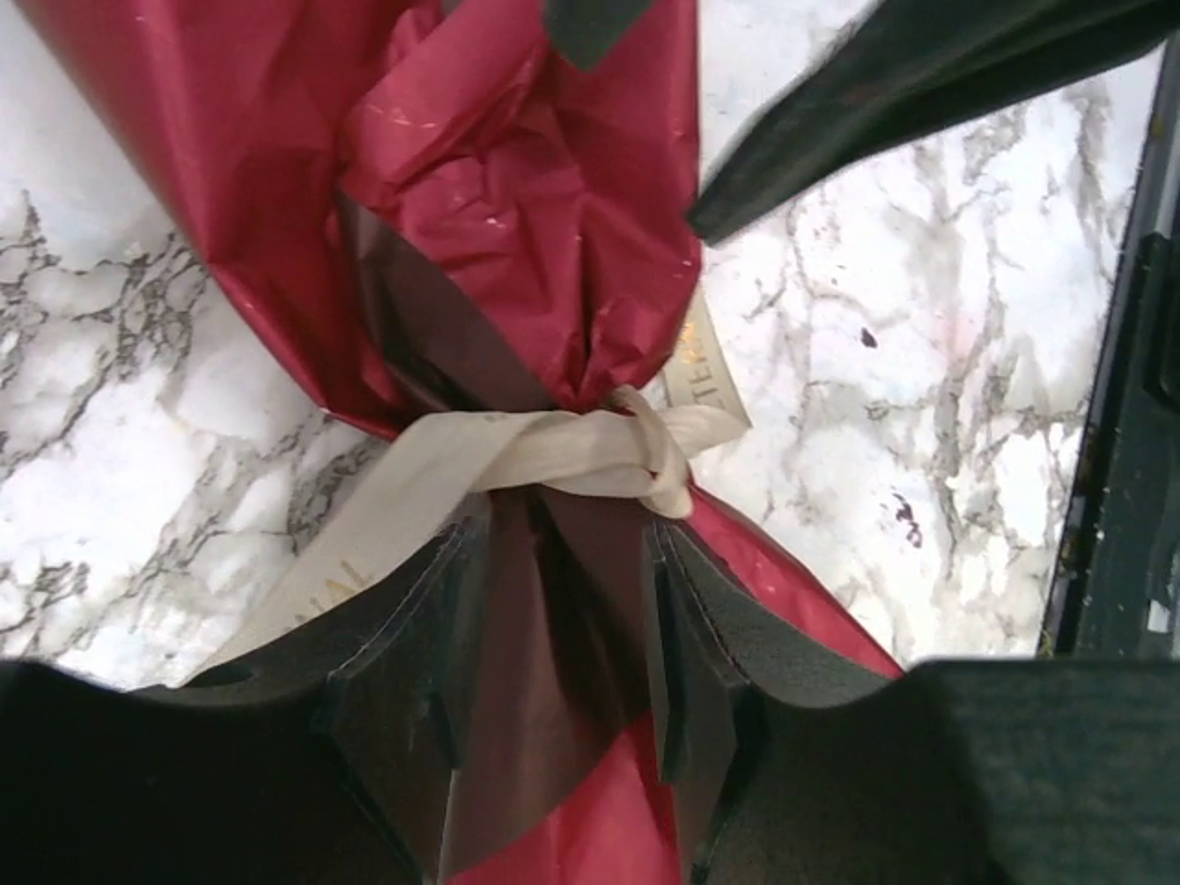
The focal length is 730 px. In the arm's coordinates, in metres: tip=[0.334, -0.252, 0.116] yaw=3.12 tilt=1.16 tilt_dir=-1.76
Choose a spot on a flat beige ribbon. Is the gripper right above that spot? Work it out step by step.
Flat beige ribbon: pixel (555, 452)
Spot straight below the gripper: (467, 578)
Error right in the image ≈ 0.012 m
Error up in the image ≈ 0.030 m
Image right, in the arm's axes = (cos(yaw), sin(yaw)) = (cos(3.12), sin(3.12)) = (-1.000, 0.022)
Image up, in the arm's axes = (-sin(yaw), cos(yaw)) = (-0.022, -1.000)
Move = error right · image right + error up · image up = 0.012 · (-1.000, 0.022) + 0.030 · (-0.022, -1.000) = (-0.013, -0.030) m
Target = tip + move = (0.334, -0.252) + (-0.013, -0.030) = (0.321, -0.282) m
Length of the move = √((-0.013)² + (-0.030)²) = 0.033 m
Lined up (within 0.02 m)? 0.033 ≥ 0.02, so no
